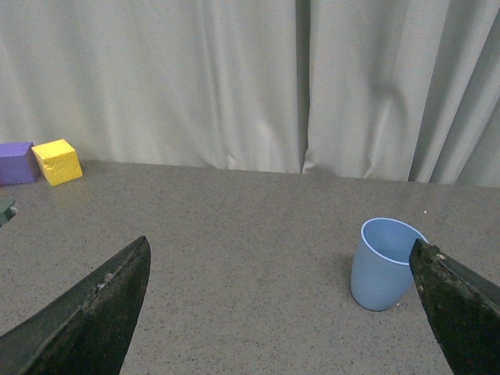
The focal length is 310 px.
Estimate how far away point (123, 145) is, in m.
0.680
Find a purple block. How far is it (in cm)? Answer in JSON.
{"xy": [16, 163], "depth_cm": 58.8}
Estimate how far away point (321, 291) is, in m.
0.419
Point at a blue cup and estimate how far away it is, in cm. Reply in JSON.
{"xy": [383, 264], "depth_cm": 33.5}
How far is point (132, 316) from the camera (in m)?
0.085
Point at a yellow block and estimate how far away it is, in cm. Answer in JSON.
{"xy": [57, 162], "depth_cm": 59.5}
